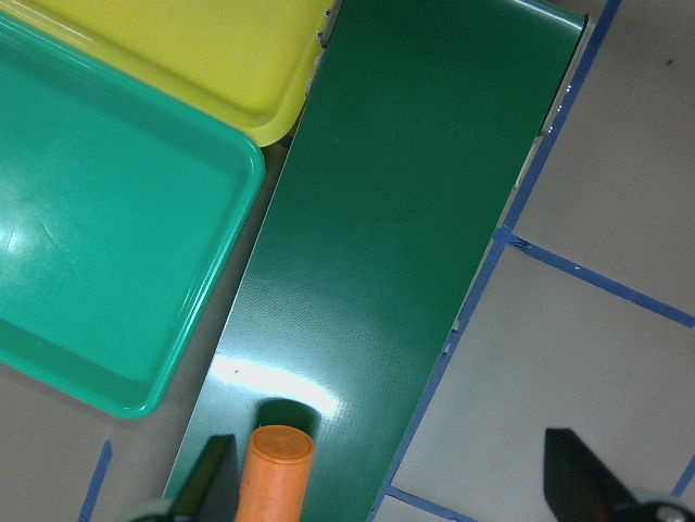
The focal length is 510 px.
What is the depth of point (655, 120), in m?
0.402
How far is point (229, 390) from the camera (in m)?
0.364
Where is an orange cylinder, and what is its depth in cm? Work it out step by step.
Location: (280, 450)
Edges: (244, 470), (306, 483)
Apparent size = √((306 − 244)² + (483 − 470)²) = 63 px
True size ≈ 4.4 cm
Distance = focal length × true size / apparent size = 510 × 4.4 / 63 = 35.6 cm
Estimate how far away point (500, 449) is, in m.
0.446
